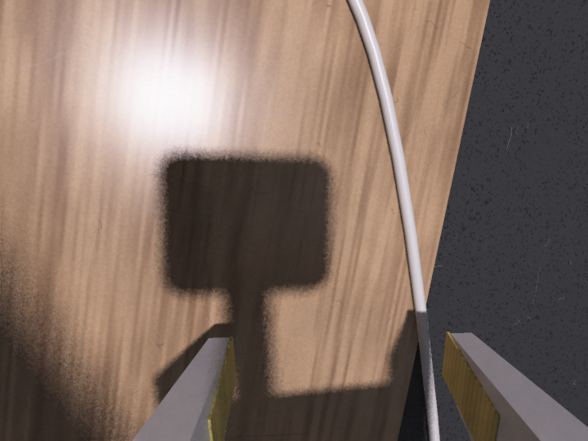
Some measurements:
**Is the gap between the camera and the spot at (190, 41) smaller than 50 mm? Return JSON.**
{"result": false}

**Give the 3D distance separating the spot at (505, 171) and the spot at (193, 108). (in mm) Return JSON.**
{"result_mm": 113}

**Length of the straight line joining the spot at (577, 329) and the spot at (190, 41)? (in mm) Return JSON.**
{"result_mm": 185}

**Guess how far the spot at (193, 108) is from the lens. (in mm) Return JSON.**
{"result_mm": 120}

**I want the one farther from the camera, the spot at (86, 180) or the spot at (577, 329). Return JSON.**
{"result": "spot at (577, 329)"}

